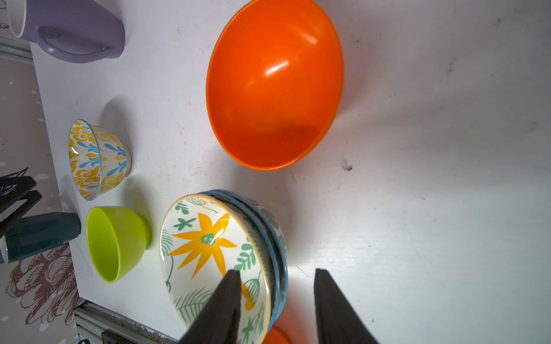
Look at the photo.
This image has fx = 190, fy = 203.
the purple mug lateral side relative to the gripper: Left.
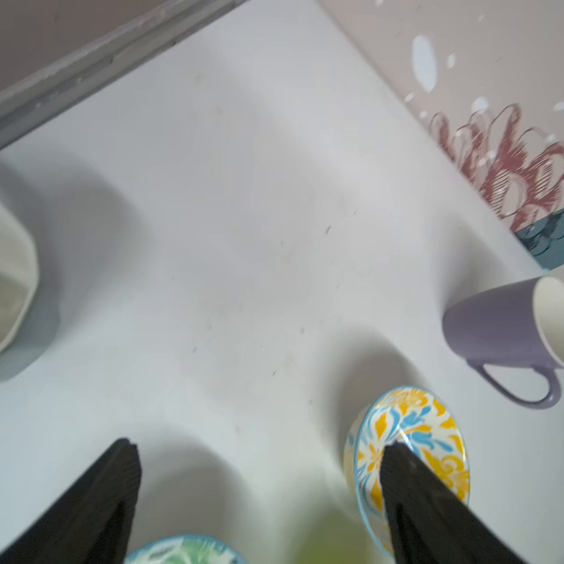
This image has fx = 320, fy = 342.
the top floral bowl seen at (408,418) lateral side relative to the gripper: Right.
